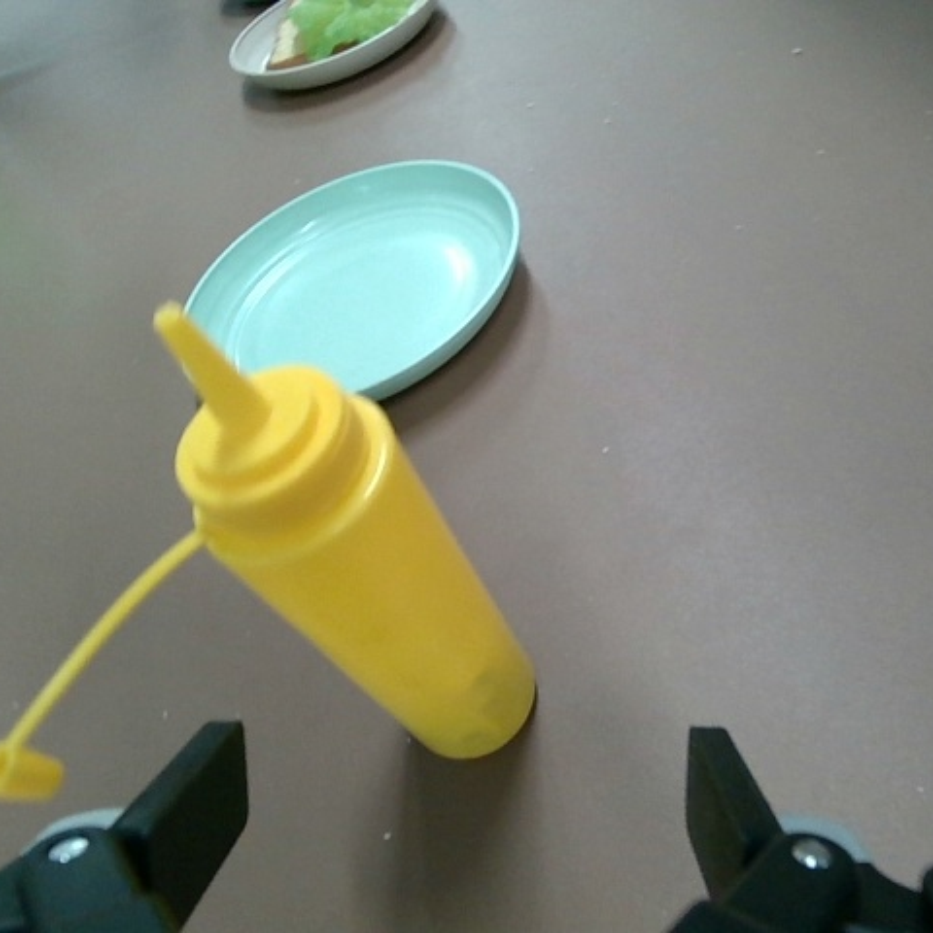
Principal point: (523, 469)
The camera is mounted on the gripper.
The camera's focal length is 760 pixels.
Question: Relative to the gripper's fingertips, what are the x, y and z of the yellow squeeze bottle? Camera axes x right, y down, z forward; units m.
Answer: -0.032, -0.057, -0.020

